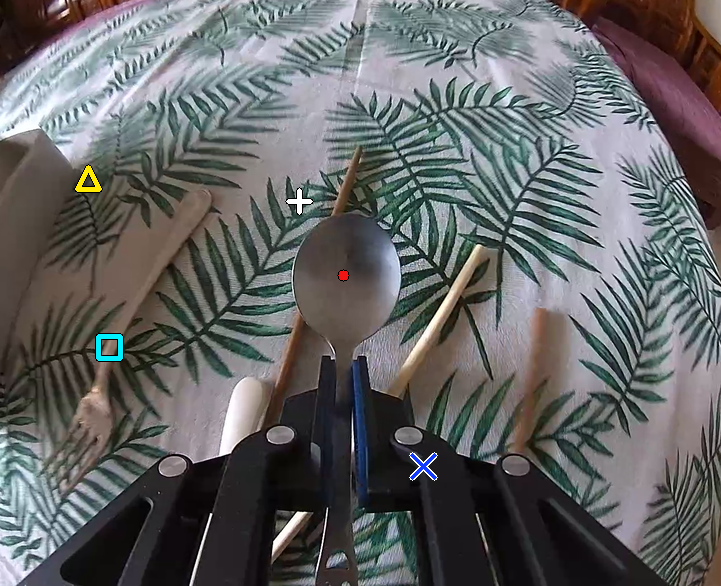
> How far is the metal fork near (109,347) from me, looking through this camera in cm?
13.7 cm.
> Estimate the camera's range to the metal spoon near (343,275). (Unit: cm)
13.1 cm.
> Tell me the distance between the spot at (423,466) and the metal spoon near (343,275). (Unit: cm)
7.9 cm.
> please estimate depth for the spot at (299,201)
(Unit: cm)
16.7 cm.
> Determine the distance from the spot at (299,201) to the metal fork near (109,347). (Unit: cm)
12.3 cm.
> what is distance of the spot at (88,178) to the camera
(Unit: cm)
18.2 cm.
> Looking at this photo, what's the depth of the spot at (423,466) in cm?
7.0 cm.
